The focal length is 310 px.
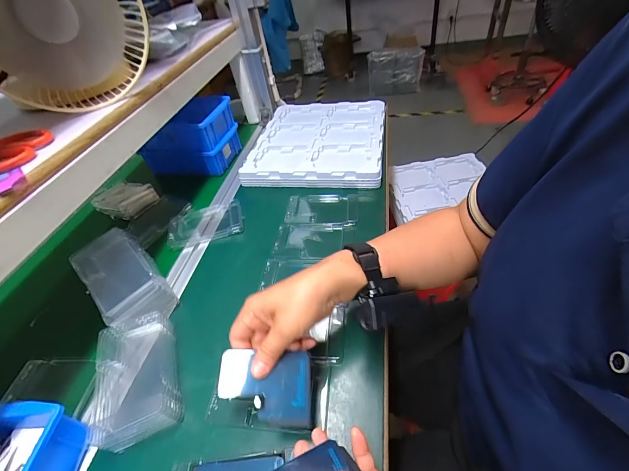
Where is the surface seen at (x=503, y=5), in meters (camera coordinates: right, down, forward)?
(1.251, -1.525, 2.039)

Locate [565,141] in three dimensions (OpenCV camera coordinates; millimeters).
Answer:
(169, -63, 207)

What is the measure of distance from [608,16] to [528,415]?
39.21 inches

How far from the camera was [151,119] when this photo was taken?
0.45m

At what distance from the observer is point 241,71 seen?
743mm

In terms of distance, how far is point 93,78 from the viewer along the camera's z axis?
41.4 cm

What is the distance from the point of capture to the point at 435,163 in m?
0.92

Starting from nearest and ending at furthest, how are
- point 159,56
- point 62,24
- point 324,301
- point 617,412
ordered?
point 617,412
point 324,301
point 62,24
point 159,56

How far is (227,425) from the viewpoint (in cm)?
32.1

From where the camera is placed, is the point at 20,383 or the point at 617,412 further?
the point at 20,383

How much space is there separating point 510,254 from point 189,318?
1.272ft

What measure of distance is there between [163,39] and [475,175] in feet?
2.56

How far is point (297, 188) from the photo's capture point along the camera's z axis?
61.6 centimetres

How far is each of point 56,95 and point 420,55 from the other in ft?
8.36

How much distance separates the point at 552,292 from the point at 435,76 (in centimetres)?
277.0

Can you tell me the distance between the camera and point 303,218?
0.53 m

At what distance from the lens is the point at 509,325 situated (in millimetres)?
245

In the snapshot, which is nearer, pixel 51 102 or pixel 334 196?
pixel 51 102

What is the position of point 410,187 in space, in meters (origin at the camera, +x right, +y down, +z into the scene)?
(0.269, -0.135, 0.862)

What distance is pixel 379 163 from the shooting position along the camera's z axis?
1.913 ft

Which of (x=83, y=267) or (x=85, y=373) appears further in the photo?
(x=83, y=267)

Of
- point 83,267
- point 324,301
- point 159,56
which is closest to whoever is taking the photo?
point 324,301

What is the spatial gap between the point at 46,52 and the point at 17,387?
416 mm
